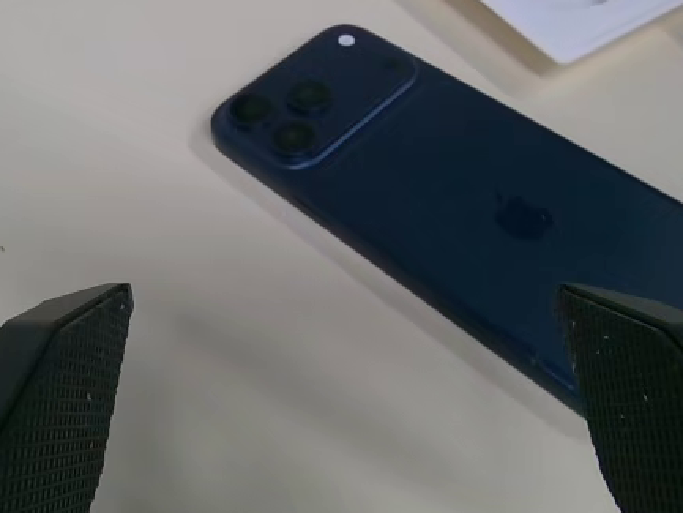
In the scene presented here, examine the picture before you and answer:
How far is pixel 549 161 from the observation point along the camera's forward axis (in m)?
0.201

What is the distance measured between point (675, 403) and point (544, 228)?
0.116 metres

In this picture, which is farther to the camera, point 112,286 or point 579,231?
point 579,231

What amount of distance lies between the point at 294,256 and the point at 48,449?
0.124 meters

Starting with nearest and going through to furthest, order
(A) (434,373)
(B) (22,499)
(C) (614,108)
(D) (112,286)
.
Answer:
(B) (22,499) → (D) (112,286) → (A) (434,373) → (C) (614,108)

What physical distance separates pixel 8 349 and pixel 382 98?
0.163 m

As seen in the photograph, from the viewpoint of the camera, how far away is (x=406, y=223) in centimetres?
18.6

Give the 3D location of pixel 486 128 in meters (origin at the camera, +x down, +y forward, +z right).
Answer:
(-0.041, 0.206, 0.046)

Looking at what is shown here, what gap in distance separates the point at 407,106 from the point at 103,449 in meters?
0.154

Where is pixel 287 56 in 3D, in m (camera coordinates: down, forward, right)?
(-0.074, 0.234, -0.020)

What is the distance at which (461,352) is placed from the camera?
0.174 m

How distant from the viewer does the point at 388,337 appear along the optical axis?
176mm

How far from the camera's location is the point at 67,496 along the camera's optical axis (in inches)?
2.88

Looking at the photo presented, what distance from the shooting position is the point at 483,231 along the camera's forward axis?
185 mm

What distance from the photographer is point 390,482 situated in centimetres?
14.8

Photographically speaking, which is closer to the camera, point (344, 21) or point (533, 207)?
point (533, 207)

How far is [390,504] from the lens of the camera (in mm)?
143

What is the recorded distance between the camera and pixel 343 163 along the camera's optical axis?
197 mm

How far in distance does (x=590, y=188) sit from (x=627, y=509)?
128 millimetres

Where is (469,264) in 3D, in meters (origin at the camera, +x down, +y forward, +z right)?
(0.002, 0.178, 0.035)

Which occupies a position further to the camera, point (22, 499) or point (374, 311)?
point (374, 311)

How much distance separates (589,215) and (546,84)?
0.064m

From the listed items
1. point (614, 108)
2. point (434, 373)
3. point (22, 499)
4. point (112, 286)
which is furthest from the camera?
point (614, 108)
